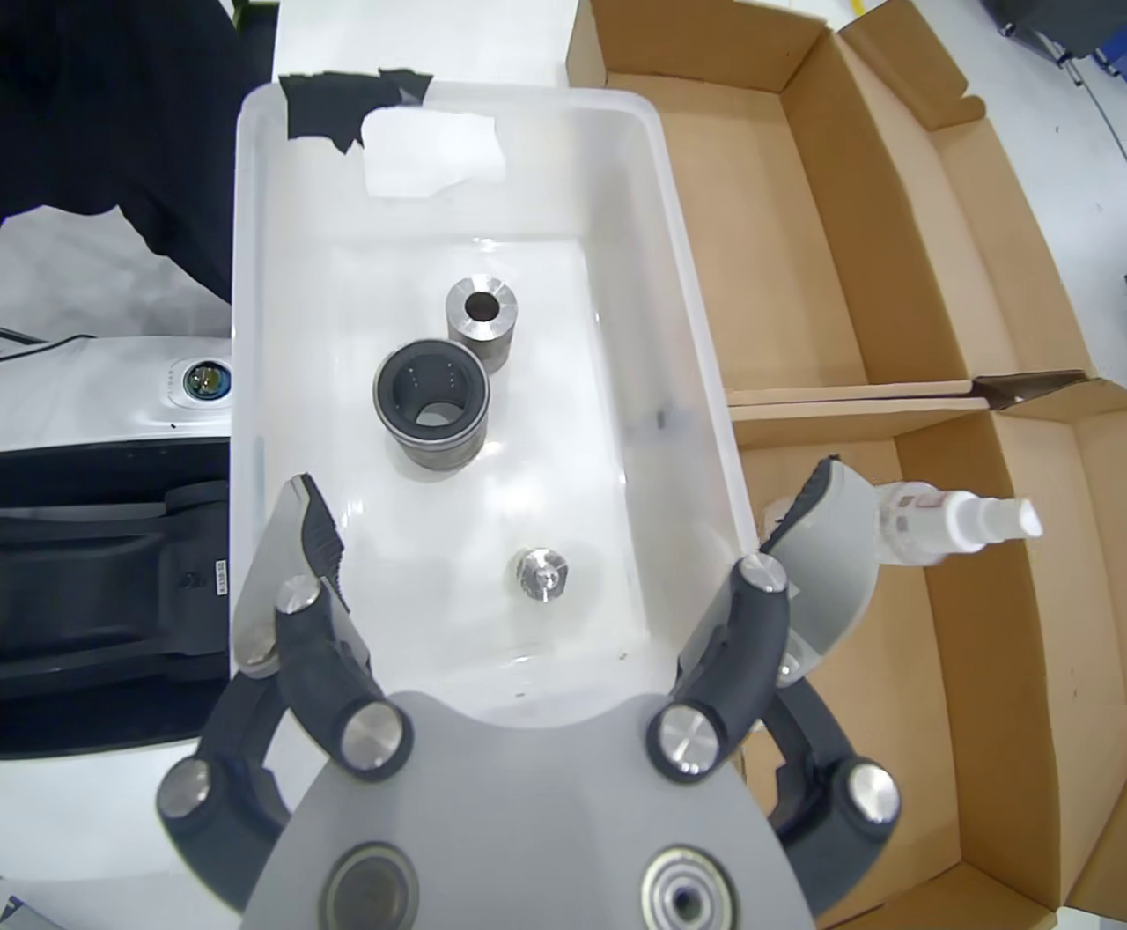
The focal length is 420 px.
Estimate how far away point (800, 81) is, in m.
0.34
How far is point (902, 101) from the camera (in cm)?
36.1
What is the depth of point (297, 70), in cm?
29.5
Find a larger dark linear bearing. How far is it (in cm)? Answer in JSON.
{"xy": [432, 386], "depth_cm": 22.7}
